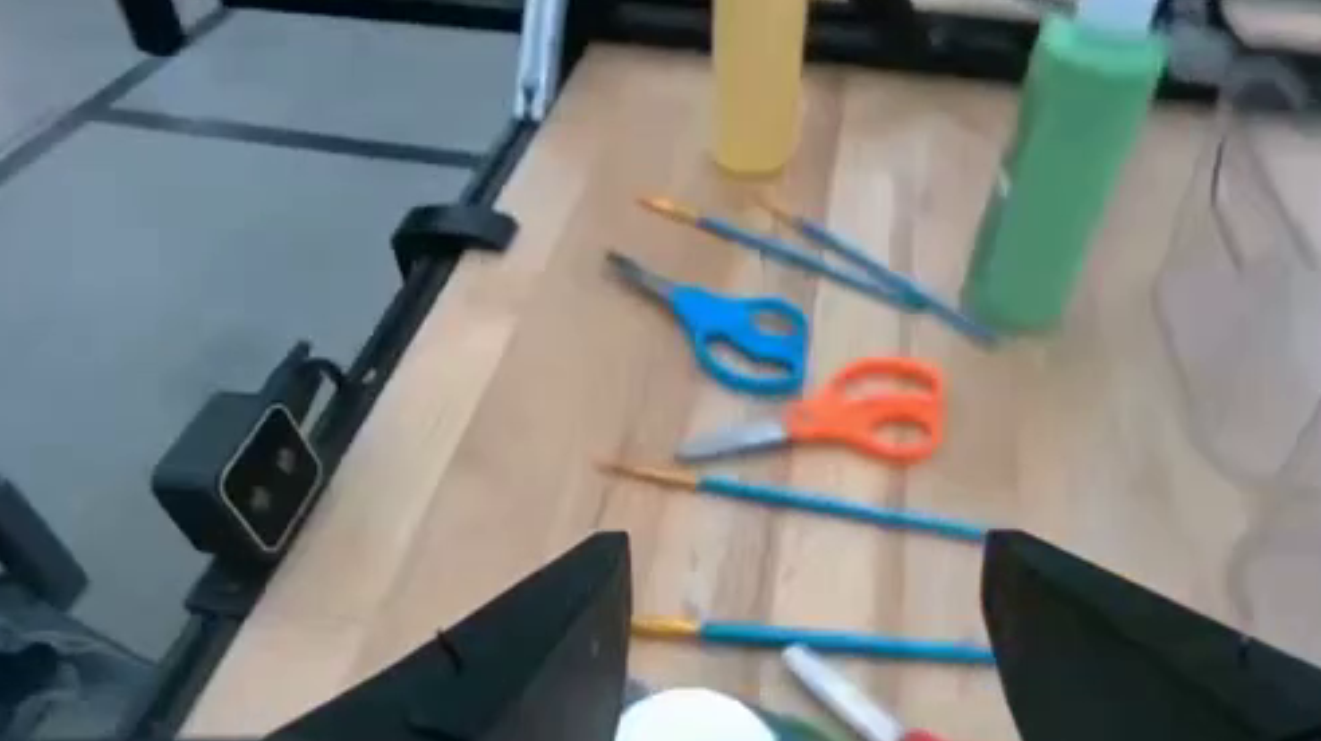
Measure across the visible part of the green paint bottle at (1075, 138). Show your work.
Actual size ≈ 4.7 cm
Edges: (1018, 118), (1126, 157)
Apparent size = √((1126 - 1018)² + (157 - 118)²) = 115 px
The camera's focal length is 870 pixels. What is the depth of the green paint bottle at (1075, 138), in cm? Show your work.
Distance = focal length · actual size / apparent size = 870 · 4.7 / 115 = 35.6 cm
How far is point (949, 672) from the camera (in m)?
0.30
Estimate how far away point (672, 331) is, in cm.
41.4
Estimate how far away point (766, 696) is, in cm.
29.3
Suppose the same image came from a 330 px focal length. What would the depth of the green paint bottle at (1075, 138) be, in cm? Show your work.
Distance = focal length · actual size / apparent size = 330 · 4.7 / 115 = 13.5 cm
